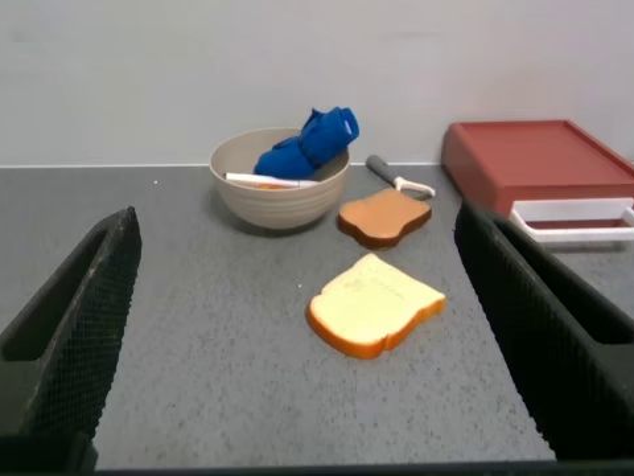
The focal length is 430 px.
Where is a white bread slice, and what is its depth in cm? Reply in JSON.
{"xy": [373, 303], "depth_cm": 46.7}
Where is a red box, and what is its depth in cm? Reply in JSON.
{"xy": [511, 160], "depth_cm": 61.4}
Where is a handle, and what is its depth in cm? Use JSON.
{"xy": [587, 209], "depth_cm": 54.7}
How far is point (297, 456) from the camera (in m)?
0.356
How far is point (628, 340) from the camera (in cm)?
7.6
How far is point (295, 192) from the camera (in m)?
0.524
